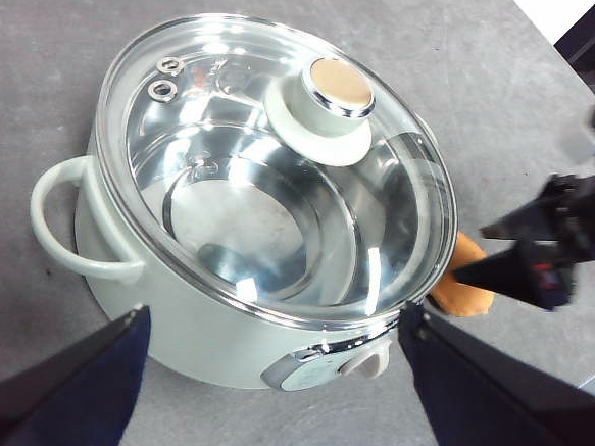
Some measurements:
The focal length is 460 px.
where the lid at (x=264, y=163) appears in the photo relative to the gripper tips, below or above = above
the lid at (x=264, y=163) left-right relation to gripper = left
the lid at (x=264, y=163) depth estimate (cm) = 42
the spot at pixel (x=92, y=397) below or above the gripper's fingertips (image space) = below
